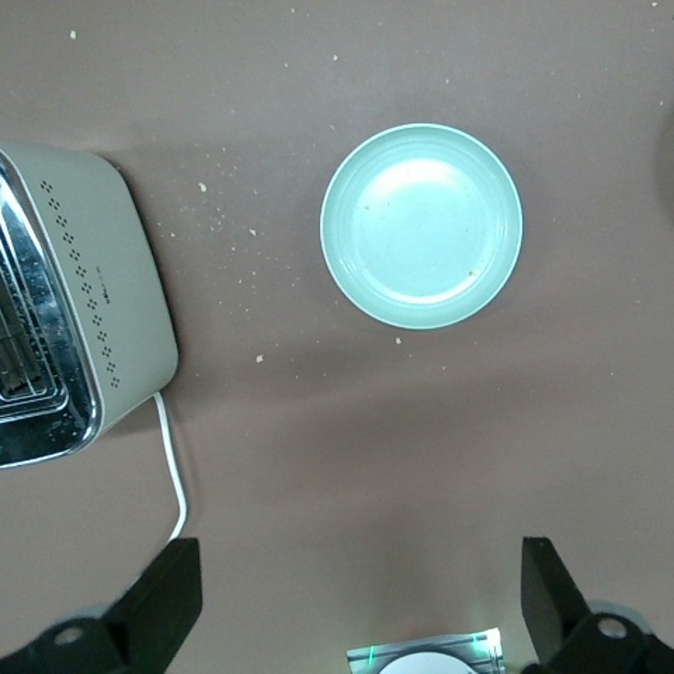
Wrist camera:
Hey, is the toaster within 150 millimetres of your fingertips right now?
Options: No | Yes
No
I need to center on the plate @ [423, 207]. Shift left or right?
Options: right | left
right
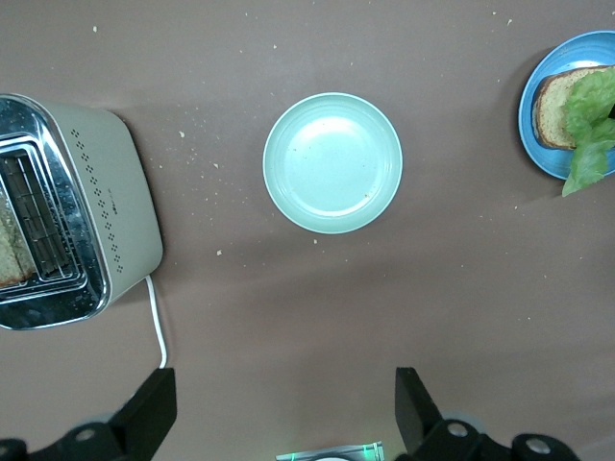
Hey, is the plate @ [332, 158] within 200 millimetres of your fingertips right now?
Options: Yes | No
No
I need to center on the toaster. Shift left or right?
Options: right | left
left
